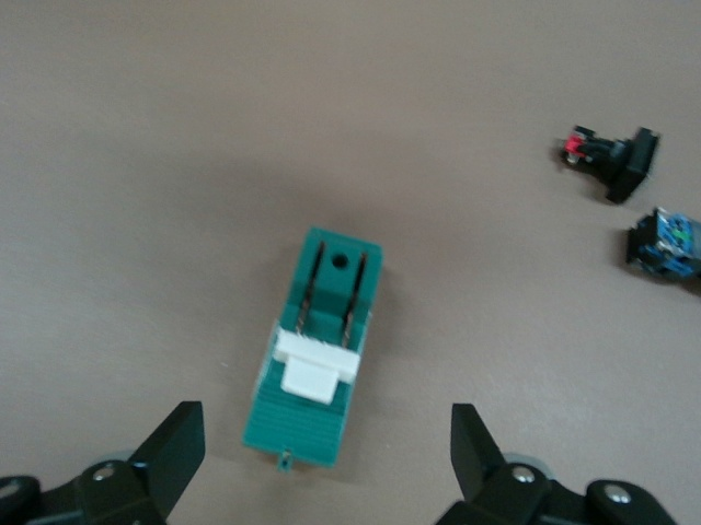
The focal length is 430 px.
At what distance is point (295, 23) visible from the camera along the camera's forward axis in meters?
0.350

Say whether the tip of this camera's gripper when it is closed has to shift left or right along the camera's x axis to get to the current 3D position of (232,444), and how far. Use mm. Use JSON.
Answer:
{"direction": "left", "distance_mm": 50}

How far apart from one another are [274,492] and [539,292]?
0.198m

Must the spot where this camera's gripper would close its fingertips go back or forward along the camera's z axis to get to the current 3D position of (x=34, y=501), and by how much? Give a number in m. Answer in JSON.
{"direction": "back", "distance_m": 0.065}

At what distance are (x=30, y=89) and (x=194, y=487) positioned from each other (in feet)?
0.901

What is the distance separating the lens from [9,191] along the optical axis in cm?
24.6

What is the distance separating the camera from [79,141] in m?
0.268

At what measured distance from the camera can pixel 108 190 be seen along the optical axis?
0.257 metres

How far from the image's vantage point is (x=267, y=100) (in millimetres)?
309

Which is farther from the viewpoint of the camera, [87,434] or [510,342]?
[510,342]

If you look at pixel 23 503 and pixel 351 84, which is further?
pixel 351 84

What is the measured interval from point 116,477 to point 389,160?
0.826 feet

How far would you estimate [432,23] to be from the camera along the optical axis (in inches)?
14.94

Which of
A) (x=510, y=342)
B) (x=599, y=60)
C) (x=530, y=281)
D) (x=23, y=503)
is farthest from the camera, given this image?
(x=599, y=60)

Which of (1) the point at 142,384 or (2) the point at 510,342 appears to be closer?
(1) the point at 142,384

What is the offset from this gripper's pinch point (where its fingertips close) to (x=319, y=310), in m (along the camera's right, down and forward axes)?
(-0.007, -0.041, 0.047)

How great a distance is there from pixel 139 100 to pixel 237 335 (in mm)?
183

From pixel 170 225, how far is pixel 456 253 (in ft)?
0.590

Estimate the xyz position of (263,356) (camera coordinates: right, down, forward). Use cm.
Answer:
(-4.9, 4.8, 23.0)

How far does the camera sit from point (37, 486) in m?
0.104

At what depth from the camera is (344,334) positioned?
0.680 ft

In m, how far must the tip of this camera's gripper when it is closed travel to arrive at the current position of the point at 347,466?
0.062

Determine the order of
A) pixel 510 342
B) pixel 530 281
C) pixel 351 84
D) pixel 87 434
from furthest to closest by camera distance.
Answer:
1. pixel 351 84
2. pixel 530 281
3. pixel 510 342
4. pixel 87 434

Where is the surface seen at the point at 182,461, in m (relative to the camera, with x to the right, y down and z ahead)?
(-0.054, 0.062, 0.134)

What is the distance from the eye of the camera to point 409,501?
21.0cm

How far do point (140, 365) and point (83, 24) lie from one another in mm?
264

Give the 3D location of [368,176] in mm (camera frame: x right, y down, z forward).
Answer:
(10, -63, 294)
